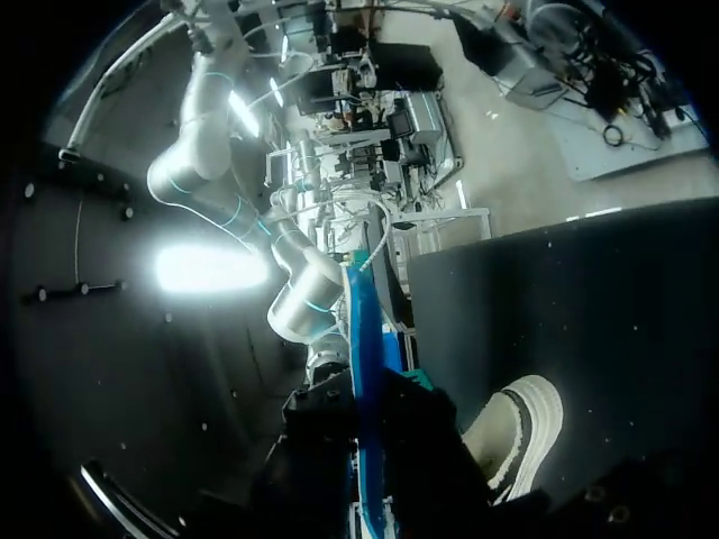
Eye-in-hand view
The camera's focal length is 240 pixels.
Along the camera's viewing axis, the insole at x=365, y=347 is 9 centimeters out.
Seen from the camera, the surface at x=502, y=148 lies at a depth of 95 centimeters.
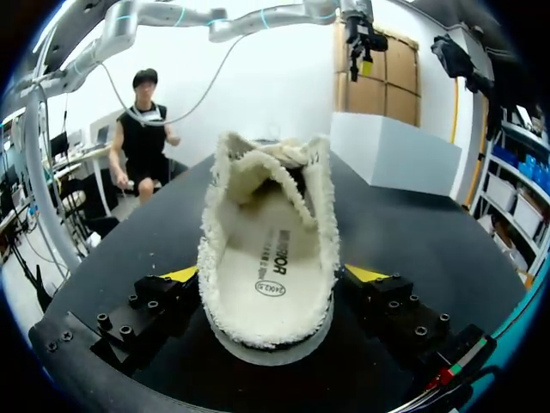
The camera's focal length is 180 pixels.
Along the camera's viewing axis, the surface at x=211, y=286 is 7 centimeters out.
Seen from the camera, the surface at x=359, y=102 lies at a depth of 115 centimeters.
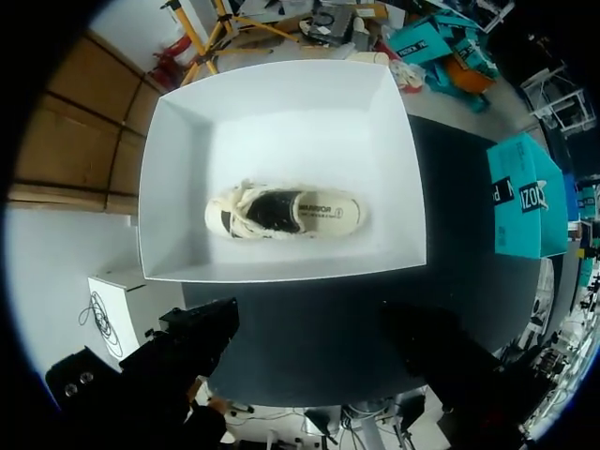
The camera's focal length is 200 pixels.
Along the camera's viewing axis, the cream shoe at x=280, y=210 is 27 centimeters out.
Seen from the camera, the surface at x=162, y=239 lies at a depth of 25 centimeters.
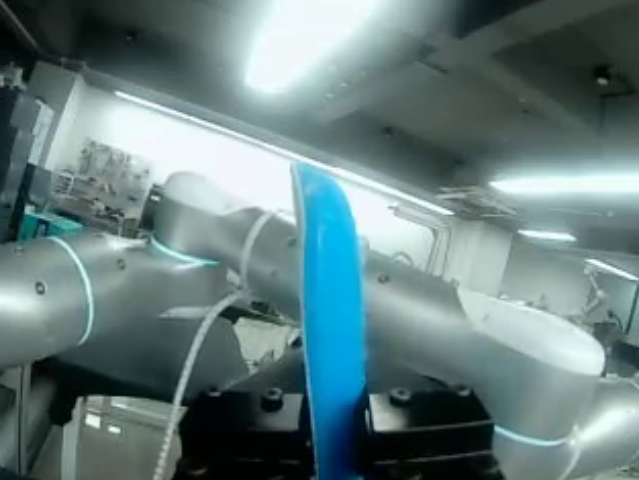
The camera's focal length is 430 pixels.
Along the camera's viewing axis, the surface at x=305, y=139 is 398 centimeters out.
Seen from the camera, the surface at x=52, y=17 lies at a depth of 278 centimeters.
